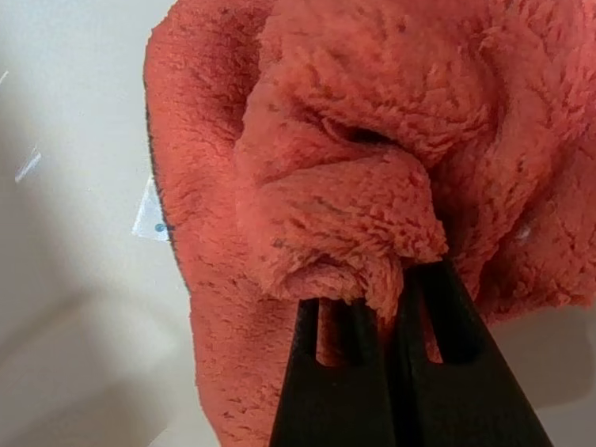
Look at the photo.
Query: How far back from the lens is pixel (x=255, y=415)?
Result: Maybe 4.7 in.
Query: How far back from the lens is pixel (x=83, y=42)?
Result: Maybe 6.1 in.
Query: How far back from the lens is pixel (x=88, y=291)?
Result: Maybe 7.5 in.
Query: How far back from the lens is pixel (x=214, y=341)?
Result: Maybe 4.8 in.
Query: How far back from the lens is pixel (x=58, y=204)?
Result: Maybe 7.1 in.
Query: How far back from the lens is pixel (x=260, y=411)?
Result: Maybe 4.7 in.
